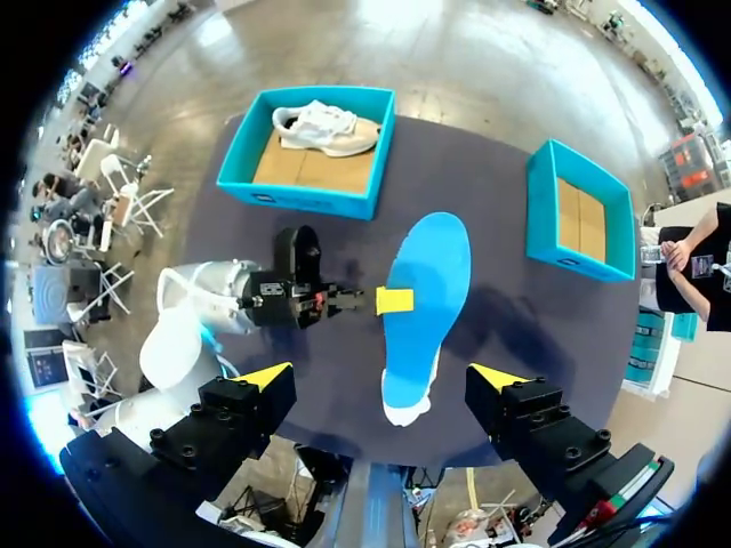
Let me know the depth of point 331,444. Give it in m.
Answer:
0.548 m
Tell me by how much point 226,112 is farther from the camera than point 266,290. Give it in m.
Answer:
1.219 m
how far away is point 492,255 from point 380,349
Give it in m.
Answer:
0.360 m
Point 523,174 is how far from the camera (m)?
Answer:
0.557 m
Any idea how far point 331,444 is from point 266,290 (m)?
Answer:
0.546 m
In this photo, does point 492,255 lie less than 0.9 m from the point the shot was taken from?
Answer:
yes
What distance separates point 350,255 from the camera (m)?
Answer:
0.562 m
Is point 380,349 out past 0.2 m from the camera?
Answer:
yes
